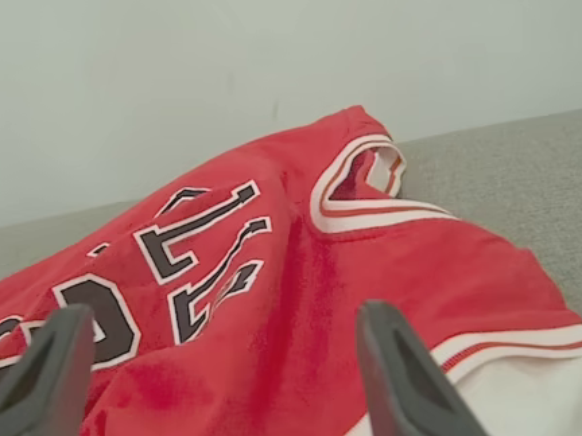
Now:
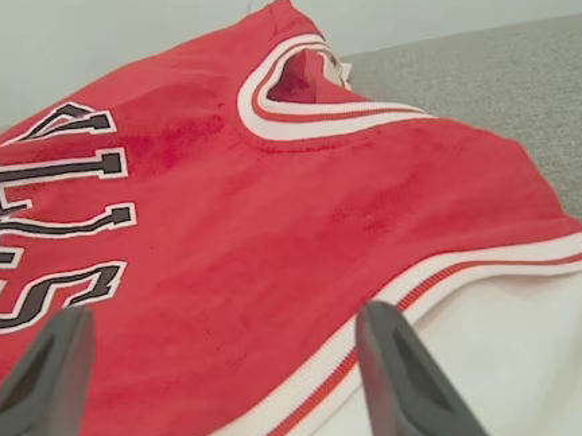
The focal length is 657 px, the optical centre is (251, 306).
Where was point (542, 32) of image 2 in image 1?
[541, 131]
